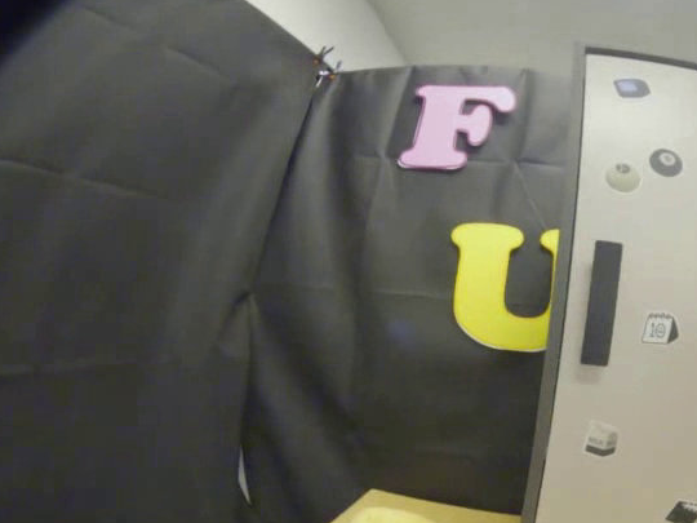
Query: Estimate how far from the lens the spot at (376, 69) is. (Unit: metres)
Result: 1.239 m.
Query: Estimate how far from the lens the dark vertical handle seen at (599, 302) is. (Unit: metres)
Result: 0.377 m.
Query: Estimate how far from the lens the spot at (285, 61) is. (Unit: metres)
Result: 1.205 m.
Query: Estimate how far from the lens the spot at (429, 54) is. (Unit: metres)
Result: 2.683 m.
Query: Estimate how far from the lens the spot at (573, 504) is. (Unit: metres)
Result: 0.355 m.
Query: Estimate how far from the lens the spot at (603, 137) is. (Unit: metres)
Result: 0.424 m.
